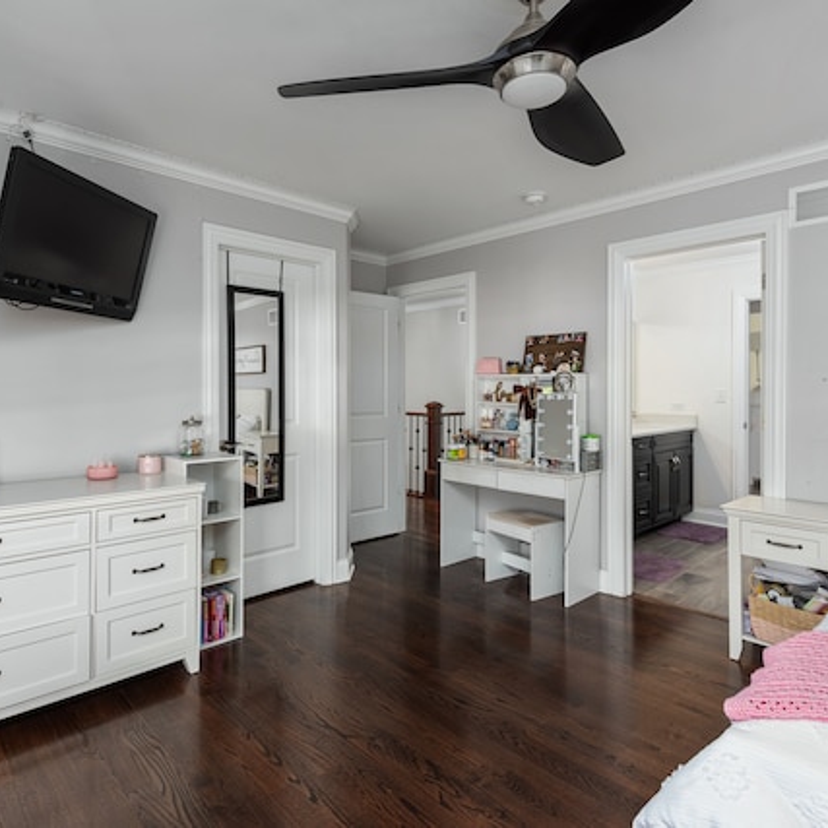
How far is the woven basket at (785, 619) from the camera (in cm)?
268.6
